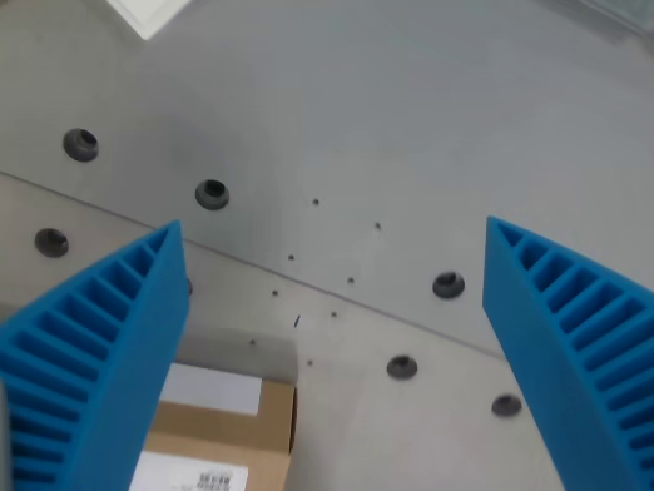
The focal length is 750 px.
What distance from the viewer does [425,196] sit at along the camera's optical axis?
40.1cm

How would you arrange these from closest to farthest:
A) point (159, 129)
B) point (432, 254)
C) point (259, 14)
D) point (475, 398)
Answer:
point (259, 14) < point (159, 129) < point (432, 254) < point (475, 398)

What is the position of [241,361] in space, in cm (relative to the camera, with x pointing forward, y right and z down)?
(44.9, -5.1, 6.9)

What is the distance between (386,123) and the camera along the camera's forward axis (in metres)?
0.384

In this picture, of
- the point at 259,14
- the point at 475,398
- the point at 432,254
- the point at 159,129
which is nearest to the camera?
the point at 259,14

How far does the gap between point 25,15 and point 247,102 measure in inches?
4.37

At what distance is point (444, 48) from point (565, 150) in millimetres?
84

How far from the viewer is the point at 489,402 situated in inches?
18.14

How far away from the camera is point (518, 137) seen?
38.6 centimetres

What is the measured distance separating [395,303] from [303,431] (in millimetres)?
106

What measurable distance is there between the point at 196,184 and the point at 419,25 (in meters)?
0.140

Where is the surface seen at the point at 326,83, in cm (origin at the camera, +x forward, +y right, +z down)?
(37.5, 0.0, -8.1)

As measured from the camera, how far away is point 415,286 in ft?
1.396

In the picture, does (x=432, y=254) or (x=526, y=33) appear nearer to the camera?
(x=526, y=33)

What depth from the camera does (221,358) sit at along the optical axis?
0.448m

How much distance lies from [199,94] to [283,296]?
0.122 metres

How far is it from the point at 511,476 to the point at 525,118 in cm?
23.7

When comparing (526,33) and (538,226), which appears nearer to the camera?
(526,33)

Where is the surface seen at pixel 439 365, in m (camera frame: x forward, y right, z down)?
(0.449, 0.066, 0.071)

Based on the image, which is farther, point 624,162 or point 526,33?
point 624,162

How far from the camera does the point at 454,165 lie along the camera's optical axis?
39.3cm

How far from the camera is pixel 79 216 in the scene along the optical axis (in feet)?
1.338

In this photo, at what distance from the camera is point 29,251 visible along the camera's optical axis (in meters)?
0.418
